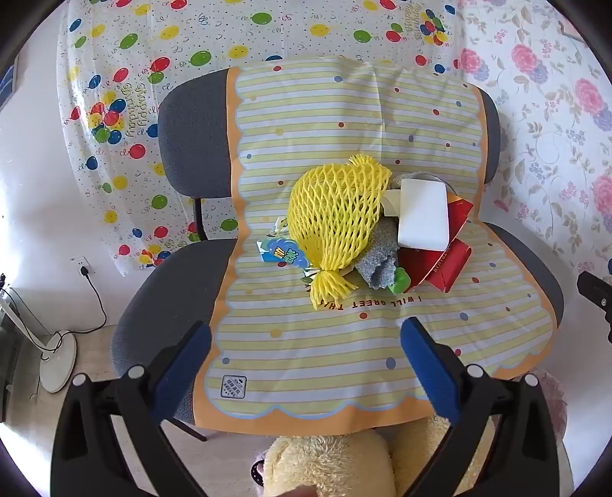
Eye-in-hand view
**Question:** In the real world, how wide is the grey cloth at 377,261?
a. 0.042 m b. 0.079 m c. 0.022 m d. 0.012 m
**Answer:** a

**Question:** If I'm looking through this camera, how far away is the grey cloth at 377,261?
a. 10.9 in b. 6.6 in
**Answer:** a

